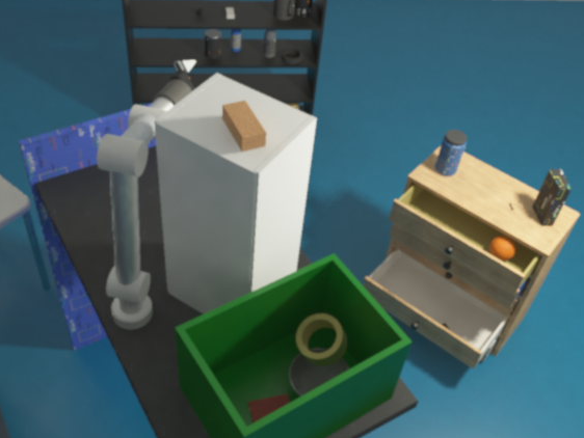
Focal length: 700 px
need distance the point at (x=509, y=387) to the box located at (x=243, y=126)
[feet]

5.6 ft

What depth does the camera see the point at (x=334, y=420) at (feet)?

4.6 ft

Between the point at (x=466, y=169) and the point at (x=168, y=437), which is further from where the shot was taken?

the point at (x=466, y=169)

